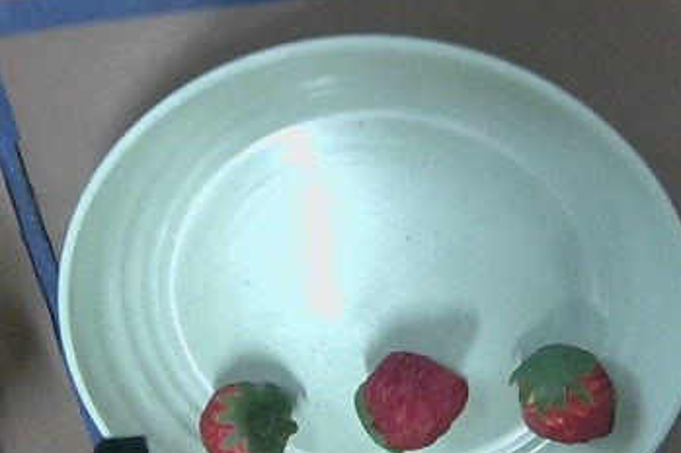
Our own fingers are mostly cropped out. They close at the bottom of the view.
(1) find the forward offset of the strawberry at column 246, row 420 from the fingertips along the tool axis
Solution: It's 5.0 in.
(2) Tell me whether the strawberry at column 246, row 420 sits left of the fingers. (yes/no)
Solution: Yes.
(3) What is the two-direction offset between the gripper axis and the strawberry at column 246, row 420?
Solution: The gripper should go 2.0 in to the left and 2.0 in down.
